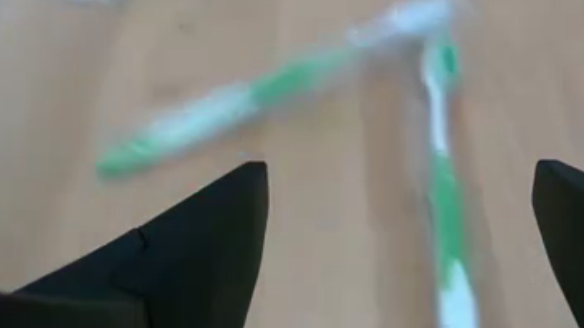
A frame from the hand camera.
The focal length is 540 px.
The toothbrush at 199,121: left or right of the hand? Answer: My answer: left.
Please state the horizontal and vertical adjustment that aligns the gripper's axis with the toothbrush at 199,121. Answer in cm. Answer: It's 8.5 cm to the left and 5.2 cm down.
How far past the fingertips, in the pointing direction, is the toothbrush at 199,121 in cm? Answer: 14.7 cm ahead.
